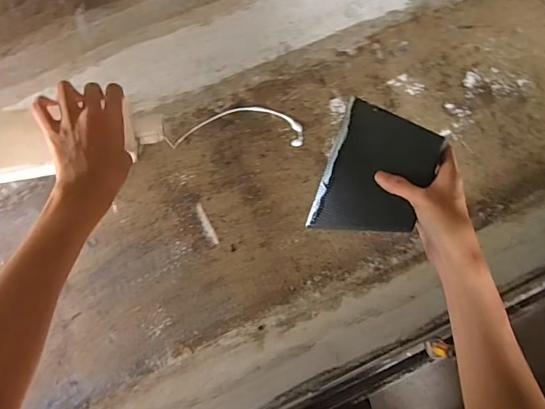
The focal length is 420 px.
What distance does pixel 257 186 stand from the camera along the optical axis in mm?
549

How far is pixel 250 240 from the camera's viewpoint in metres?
0.54

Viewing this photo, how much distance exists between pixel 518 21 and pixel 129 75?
0.56 meters

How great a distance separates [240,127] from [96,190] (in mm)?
237

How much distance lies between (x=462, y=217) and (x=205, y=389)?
1.140 ft

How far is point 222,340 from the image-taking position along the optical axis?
50.6 cm

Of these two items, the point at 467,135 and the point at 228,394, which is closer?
the point at 228,394

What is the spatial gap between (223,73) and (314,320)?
358 millimetres

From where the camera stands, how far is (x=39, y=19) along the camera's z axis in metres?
0.61

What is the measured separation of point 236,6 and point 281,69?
12.4 centimetres

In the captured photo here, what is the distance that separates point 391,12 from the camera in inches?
23.91

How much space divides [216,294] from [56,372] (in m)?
0.21

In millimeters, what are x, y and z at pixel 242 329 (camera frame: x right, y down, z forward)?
(-37, 153, 510)

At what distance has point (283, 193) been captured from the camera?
54.6 cm

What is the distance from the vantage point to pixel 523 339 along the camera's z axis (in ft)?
4.56

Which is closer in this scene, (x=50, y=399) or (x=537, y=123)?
(x=50, y=399)

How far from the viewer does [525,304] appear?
482mm

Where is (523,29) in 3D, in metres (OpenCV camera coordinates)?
(0.357, -0.248, 0.594)

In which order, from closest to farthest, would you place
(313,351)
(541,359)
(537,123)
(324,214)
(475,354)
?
(475,354) < (324,214) < (313,351) < (537,123) < (541,359)

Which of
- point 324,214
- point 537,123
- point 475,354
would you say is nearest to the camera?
point 475,354

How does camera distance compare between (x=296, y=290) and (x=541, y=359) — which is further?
(x=541, y=359)

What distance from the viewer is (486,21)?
605mm

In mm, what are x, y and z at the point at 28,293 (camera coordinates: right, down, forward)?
(-184, 67, 313)
